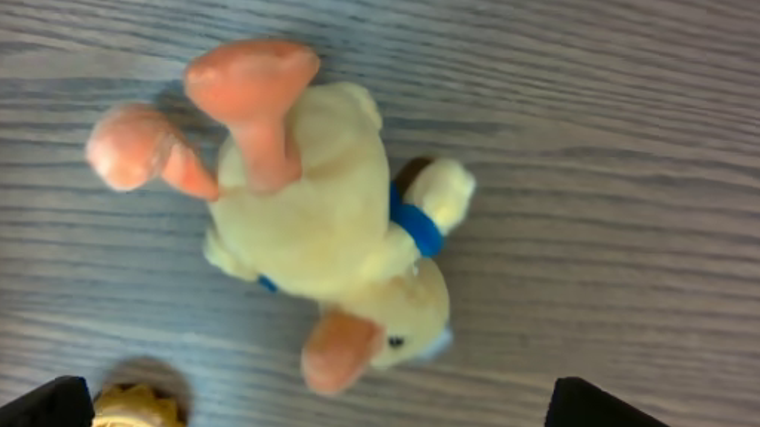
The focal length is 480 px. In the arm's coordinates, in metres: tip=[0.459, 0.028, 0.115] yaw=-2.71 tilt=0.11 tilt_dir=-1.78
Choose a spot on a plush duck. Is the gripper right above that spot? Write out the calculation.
Plush duck: pixel (327, 232)
Going straight down, the gripper lands at: (299, 265)
Offset right in the picture ~ 0.009 m
Offset up in the picture ~ 0.011 m
Picture right, in the arm's axes = (cos(yaw), sin(yaw)) = (cos(-2.71), sin(-2.71)) = (-0.908, -0.418)
Picture up, in the arm's axes = (-sin(yaw), cos(yaw)) = (0.418, -0.908)
Move = offset right * picture right + offset up * picture up = 0.009 * (-0.908, -0.418) + 0.011 * (0.418, -0.908) = (-0.004, -0.014) m
New position = tip + move = (0.459, 0.028) + (-0.004, -0.014) = (0.455, 0.014) m
Length of the move = sqrt((-0.004)**2 + (-0.014)**2) = 0.015 m
Lined up (within 0.02 m)? 0.015 < 0.02, so yes
